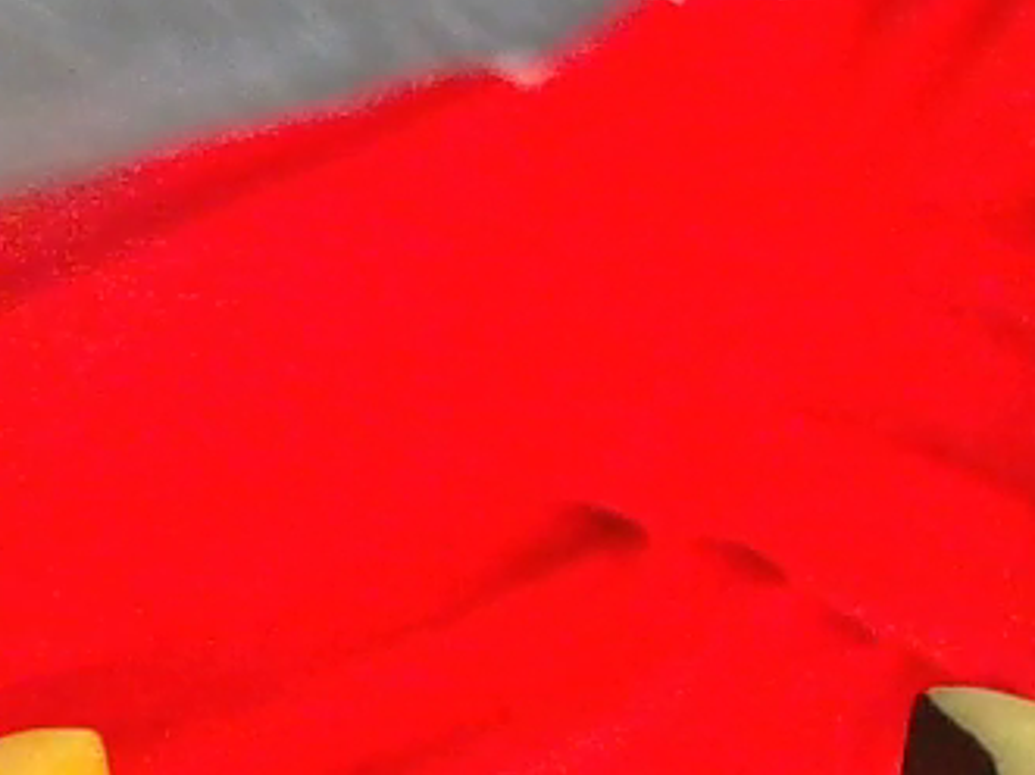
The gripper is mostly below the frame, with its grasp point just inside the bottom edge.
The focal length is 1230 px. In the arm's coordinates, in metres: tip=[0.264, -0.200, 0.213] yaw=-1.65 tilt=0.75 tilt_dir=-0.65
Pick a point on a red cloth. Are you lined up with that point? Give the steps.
Red cloth: at (492, 479)
Where the gripper would land if lowered vertically: (125, 596)
Error right in the picture ~ 0.083 m
Error up in the picture ~ 0.024 m
Picture right, in the arm's axes = (cos(yaw), sin(yaw)) = (cos(-1.65), sin(-1.65)) = (-0.079, -0.997)
Picture up, in the arm's axes = (-sin(yaw), cos(yaw)) = (0.997, -0.079)
Move = error right * picture right + error up * picture up = 0.083 * (-0.079, -0.997) + 0.024 * (0.997, -0.079) = (0.017, -0.085) m
New position = tip + move = (0.264, -0.200) + (0.017, -0.085) = (0.281, -0.285) m
Length of the move = sqrt(0.017**2 + (-0.085)**2) = 0.087 m
Lined up (within 0.02 m)? 0.087 >= 0.02, so no
